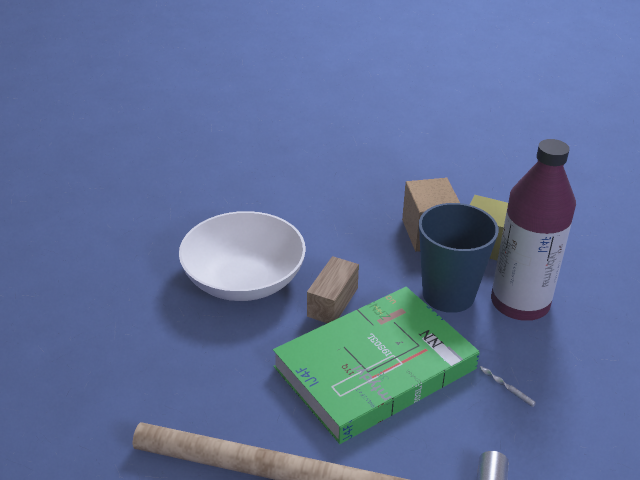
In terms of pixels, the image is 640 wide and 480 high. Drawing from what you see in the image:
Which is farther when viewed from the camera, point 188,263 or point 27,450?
point 188,263

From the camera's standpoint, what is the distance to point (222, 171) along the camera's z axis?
1.16 meters

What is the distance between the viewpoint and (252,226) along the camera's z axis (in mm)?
1013

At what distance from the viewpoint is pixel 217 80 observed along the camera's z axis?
4.464ft

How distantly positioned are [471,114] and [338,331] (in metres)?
0.54

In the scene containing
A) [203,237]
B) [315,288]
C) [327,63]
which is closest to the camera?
[315,288]

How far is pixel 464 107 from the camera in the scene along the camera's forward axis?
4.267 feet

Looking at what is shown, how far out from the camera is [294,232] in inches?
38.73

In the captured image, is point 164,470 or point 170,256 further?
point 170,256

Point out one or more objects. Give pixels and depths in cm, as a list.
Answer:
- bowl [242, 255]: 100.6 cm

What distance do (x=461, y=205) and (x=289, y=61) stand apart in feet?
1.94

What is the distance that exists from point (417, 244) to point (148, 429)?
0.40 m

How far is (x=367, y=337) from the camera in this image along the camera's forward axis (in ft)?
2.86

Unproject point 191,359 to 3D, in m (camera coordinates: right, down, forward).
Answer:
(-0.135, 0.125, 0.879)

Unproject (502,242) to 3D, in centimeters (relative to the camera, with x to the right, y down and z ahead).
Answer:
(19.7, 0.3, 90.2)

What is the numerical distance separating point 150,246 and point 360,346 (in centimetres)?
31.5

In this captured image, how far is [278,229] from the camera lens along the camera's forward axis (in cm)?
100.3

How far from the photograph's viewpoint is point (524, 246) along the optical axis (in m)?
0.87
